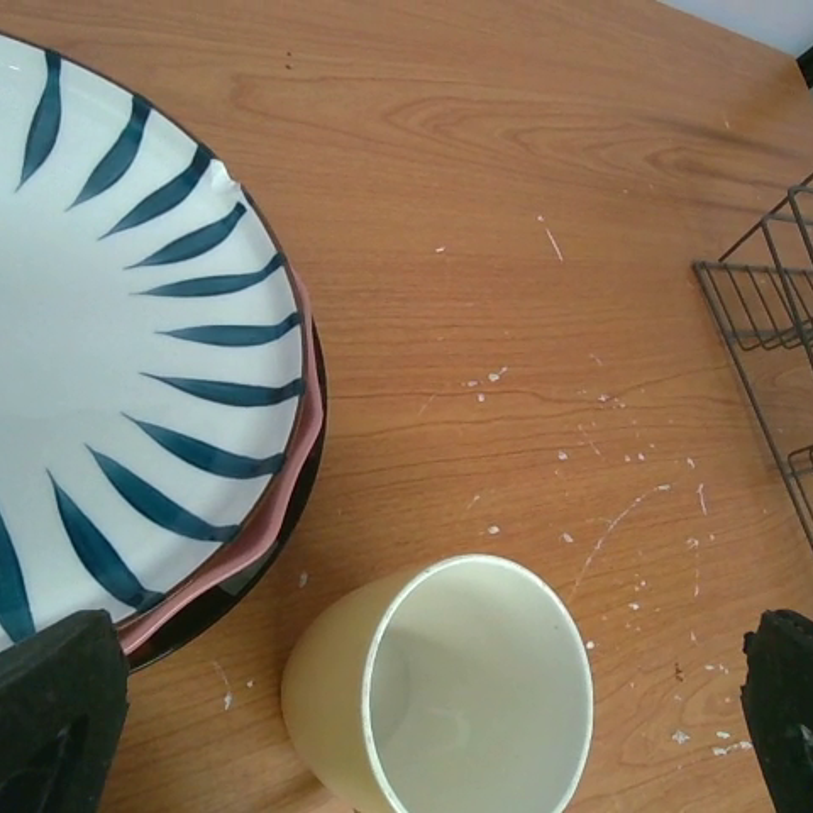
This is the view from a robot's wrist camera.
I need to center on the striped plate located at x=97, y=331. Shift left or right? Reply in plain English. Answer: To grasp the striped plate located at x=97, y=331, the jaws have to slide left.
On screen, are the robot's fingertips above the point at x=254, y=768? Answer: Yes.
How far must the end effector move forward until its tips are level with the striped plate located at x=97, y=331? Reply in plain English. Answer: Only counting the approach direction, the striped plate located at x=97, y=331 is forward of the fingertip plane by 12.7 centimeters.
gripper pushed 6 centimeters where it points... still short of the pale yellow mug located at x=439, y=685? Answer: yes
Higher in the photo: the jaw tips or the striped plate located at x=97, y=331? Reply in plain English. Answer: In the photo, the striped plate located at x=97, y=331 appears higher than the jaw tips.
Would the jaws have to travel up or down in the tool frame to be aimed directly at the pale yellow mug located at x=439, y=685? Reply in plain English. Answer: In the end effector's frame, pointing straight at the pale yellow mug located at x=439, y=685 requires the gripper to move down.
